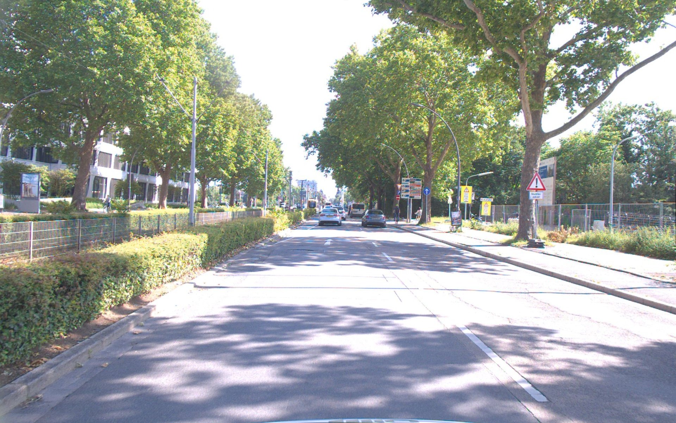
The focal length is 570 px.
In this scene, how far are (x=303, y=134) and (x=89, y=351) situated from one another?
7176 cm

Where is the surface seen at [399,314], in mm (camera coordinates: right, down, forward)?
(791, 1434, 8025)

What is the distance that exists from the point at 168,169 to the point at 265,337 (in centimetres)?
7388

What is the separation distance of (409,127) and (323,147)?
80.7 feet

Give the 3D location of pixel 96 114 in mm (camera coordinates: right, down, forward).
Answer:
(-21885, -7945, 50423)

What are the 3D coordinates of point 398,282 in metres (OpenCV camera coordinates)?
(1.08, 1.41, 11.29)

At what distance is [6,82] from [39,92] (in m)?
2.36

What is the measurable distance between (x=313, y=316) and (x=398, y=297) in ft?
7.11

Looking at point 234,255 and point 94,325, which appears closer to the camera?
point 94,325

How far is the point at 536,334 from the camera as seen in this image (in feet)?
23.1

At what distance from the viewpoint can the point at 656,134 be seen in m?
53.0

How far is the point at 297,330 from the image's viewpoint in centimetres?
695

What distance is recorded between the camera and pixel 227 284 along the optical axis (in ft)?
34.8

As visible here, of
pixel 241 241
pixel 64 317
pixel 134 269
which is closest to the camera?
pixel 64 317

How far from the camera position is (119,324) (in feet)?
22.1

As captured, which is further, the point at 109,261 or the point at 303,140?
the point at 303,140

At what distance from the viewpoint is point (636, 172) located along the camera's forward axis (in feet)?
158

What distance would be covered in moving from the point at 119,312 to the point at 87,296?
1.14m

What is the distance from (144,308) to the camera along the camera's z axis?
7671mm

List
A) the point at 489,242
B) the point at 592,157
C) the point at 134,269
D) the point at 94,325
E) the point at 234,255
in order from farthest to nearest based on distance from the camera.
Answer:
the point at 592,157
the point at 489,242
the point at 234,255
the point at 134,269
the point at 94,325

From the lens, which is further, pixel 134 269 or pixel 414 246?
pixel 414 246

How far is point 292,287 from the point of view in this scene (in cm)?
1033

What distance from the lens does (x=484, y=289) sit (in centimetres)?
1092
